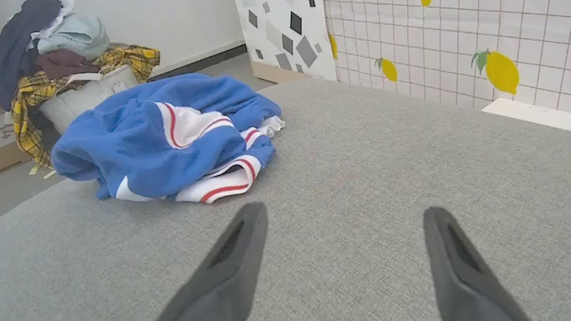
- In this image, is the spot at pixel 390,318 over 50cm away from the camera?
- No.
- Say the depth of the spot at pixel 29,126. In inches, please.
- 55.6in.
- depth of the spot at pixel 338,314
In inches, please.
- 8.7in.
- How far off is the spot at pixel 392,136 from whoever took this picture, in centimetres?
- 38.1cm.
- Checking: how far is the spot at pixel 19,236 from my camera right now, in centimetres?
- 40.3cm.
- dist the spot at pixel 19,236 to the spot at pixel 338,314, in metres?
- 0.337m.
